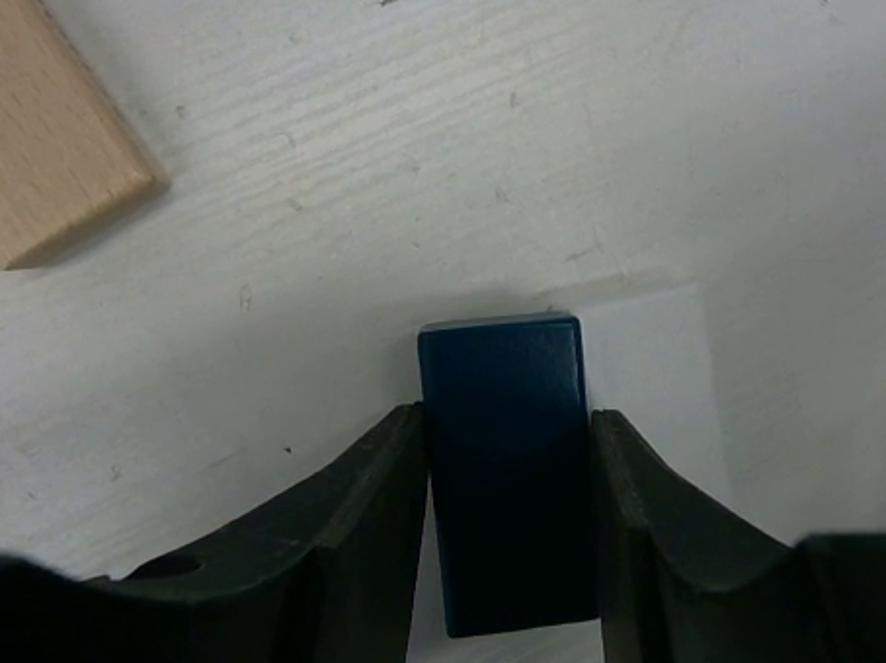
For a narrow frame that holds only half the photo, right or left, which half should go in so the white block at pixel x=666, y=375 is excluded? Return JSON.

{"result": "left"}

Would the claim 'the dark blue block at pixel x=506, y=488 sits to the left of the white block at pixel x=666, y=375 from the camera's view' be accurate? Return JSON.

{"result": "yes"}

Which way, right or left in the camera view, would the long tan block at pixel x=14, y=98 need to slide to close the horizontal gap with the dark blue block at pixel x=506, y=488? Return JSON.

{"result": "right"}

